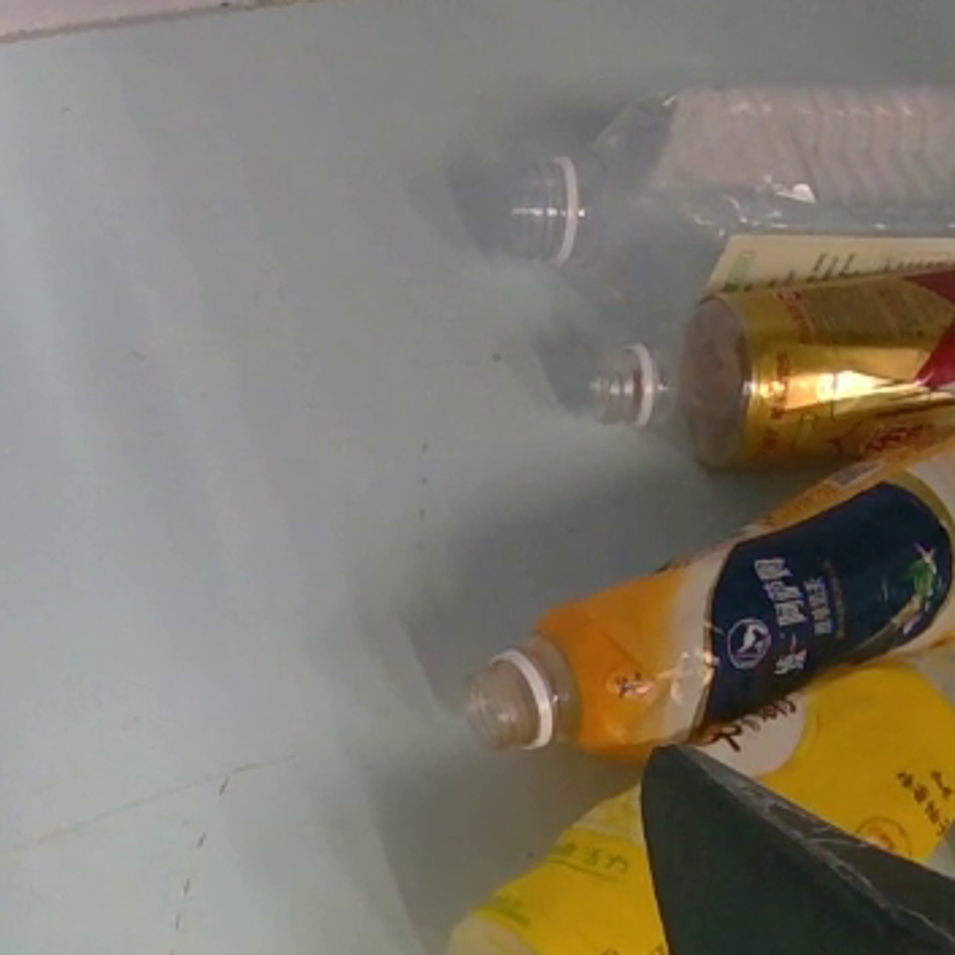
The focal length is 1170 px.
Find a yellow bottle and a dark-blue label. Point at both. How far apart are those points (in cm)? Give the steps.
Yellow bottle: at (902, 555), depth ≈ 36.9 cm
Dark-blue label: at (829, 588), depth ≈ 36.0 cm
Offset across the image ≈ 3.0 cm
Depth offset = 36.9 - 36.0 = 0.9 cm
Distance = √(offset across the image² + depth offset²) = √(3.0² + 0.9²) = 3.1 cm
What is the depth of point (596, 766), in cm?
38.4
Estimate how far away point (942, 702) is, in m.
0.36
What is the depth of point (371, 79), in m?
0.56
